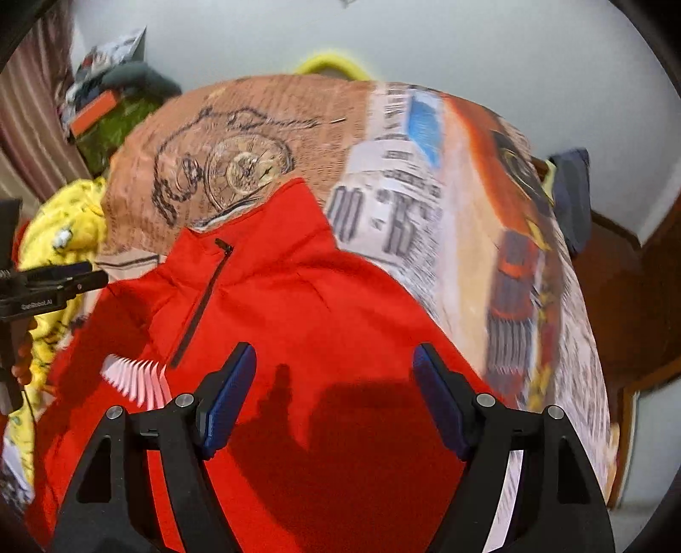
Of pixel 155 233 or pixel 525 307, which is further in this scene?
pixel 155 233

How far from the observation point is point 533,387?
0.17 m

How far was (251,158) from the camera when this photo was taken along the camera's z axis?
323mm

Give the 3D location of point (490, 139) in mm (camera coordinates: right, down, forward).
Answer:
(240, -215, 302)

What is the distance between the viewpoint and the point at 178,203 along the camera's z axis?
321mm

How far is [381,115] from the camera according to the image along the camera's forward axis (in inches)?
12.69

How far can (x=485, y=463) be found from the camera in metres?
0.04

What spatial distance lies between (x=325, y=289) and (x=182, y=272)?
7.14 inches

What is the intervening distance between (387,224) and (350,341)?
11.9cm

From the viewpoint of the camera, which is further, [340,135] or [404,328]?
[340,135]

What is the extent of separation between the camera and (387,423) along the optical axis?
0.14 m

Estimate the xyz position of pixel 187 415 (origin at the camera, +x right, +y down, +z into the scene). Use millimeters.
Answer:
(-44, 41, 64)

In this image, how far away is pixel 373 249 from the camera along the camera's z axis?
226mm

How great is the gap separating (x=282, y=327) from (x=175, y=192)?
287mm

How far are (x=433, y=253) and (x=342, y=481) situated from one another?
0.20m

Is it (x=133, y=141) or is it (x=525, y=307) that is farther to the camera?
(x=133, y=141)

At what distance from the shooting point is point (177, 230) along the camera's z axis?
12.91 inches
